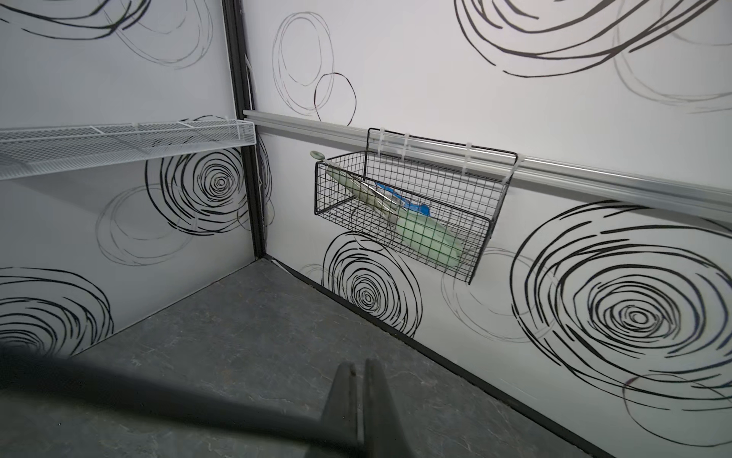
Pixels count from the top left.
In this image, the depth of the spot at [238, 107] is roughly 70.6 cm.
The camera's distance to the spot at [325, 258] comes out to 76.1 cm.
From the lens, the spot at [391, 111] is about 50.1 cm away.
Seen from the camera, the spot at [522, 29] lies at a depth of 35.2 cm.
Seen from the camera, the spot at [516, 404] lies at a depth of 51.0 cm.
